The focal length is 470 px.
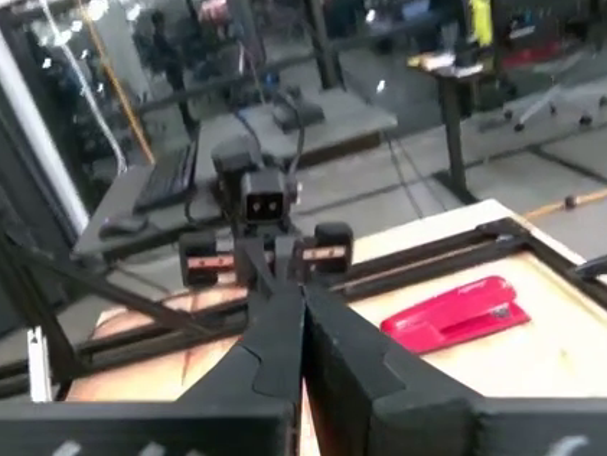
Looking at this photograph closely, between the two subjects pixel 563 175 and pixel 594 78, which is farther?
pixel 594 78

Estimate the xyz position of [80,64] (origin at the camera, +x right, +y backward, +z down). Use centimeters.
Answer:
(-165.1, -328.8, -121.0)

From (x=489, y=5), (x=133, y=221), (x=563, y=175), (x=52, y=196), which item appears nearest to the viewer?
(x=133, y=221)

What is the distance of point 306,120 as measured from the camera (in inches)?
45.41

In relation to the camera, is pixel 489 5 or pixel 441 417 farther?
pixel 489 5

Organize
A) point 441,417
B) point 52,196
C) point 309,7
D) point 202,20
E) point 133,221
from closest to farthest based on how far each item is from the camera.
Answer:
point 441,417
point 133,221
point 309,7
point 52,196
point 202,20

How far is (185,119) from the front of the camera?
355.9 centimetres

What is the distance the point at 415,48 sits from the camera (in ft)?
11.631

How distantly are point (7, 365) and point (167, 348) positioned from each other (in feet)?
0.961

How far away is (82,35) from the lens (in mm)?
3221

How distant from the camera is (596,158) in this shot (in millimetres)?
2808

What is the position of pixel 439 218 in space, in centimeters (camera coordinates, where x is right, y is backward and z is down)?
(23.9, -85.8, -1.7)

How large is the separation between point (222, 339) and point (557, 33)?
2.128 m

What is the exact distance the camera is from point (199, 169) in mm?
1093

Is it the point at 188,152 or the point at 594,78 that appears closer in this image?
the point at 188,152

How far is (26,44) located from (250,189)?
11.654 feet

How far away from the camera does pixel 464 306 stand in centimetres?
57.9

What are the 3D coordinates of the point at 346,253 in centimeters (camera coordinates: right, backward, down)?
(4.6, -52.2, 2.8)

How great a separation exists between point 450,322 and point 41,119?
11.184ft

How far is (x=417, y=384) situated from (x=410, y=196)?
2.921 m

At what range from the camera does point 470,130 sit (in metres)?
3.663

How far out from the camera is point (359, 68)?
3.527 metres

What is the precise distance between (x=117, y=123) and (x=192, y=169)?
262.7 cm
